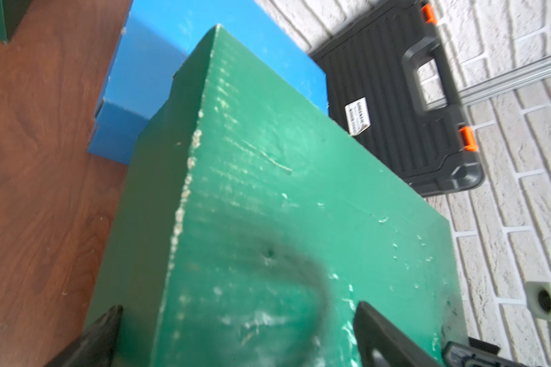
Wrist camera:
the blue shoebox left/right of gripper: Left
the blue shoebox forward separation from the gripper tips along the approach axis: 0.248 m
